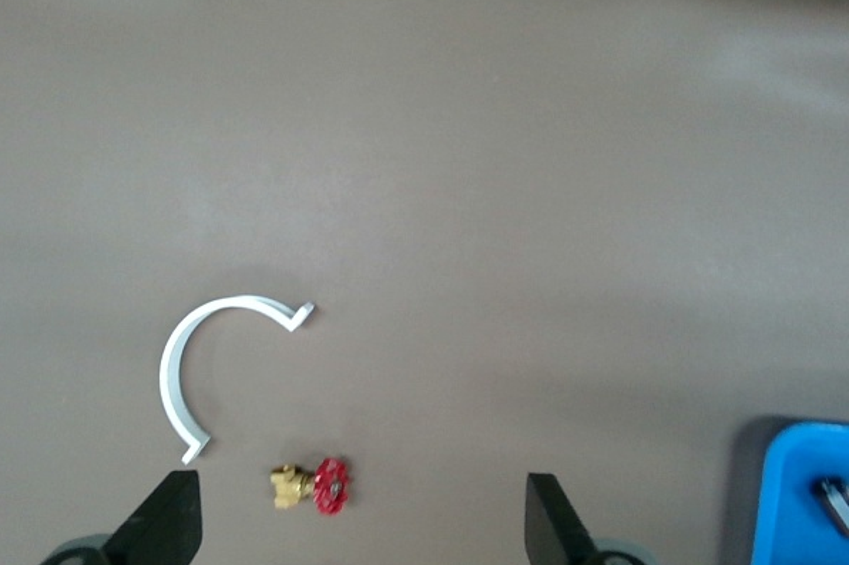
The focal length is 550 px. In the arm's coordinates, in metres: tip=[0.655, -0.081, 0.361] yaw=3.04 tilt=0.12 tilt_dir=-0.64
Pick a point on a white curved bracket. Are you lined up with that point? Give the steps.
White curved bracket: at (277, 310)
Where the gripper would land: (428, 350)
Gap right in the picture ≈ -0.141 m
Gap up in the picture ≈ 0.040 m
Picture right, in the arm's axes = (cos(yaw), sin(yaw)) = (cos(3.04), sin(3.04)) = (-0.995, 0.101)
Picture up, in the arm's axes = (-sin(yaw), cos(yaw)) = (-0.101, -0.995)
Move = gap right × picture right + gap up × picture up = -0.141 × (-0.995, 0.101) + 0.040 × (-0.101, -0.995) = (0.136, -0.054) m
Goal = tip + move = (0.655, -0.081) + (0.136, -0.054) = (0.791, -0.135) m
Length of the move = √(0.136² + (-0.054)²) = 0.146 m
Lined up (within 0.02 m)? 0.146 ≥ 0.02, so no
